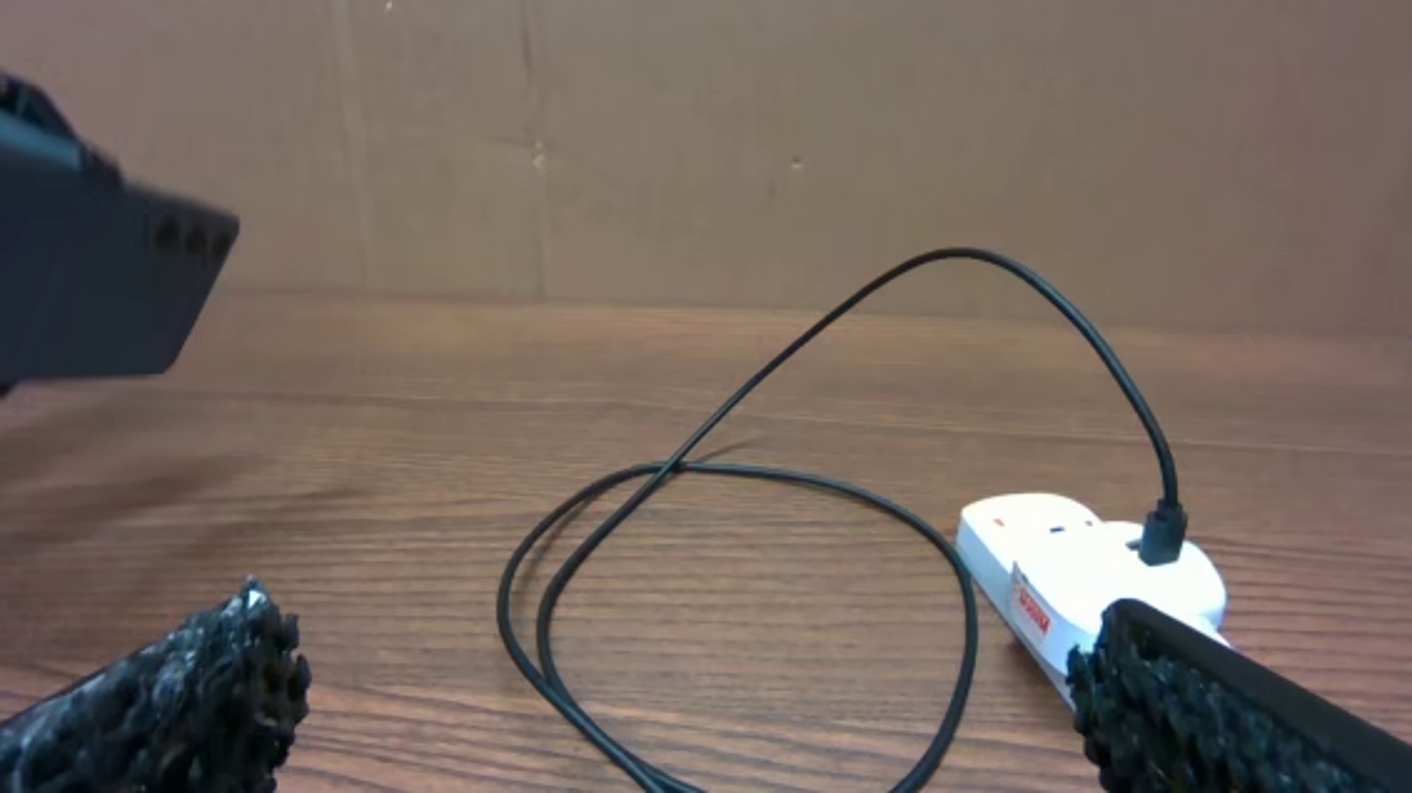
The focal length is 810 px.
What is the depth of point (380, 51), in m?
0.575
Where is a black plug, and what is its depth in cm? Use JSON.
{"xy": [1168, 519], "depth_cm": 27.9}
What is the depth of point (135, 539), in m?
0.383
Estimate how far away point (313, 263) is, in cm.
65.1
